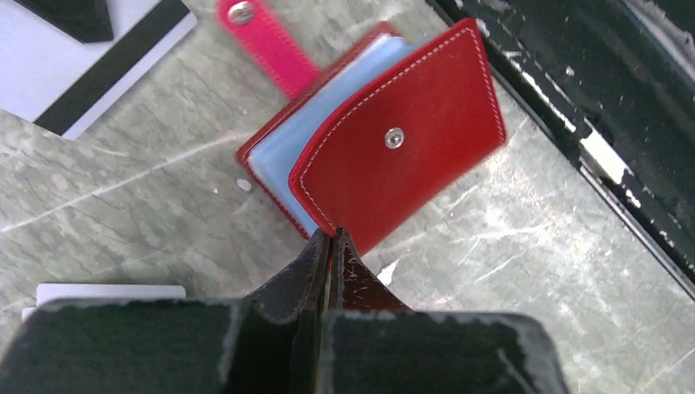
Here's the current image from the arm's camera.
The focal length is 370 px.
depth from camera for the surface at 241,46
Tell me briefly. It's roughly 19.3 cm from the lens.
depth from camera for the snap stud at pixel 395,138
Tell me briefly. It's roughly 14.3 cm from the lens.
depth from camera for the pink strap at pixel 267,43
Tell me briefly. It's roughly 18.8 cm from the lens.
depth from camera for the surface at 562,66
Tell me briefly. It's roughly 18.9 cm from the lens.
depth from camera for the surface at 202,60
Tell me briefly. It's roughly 19.3 cm from the lens.
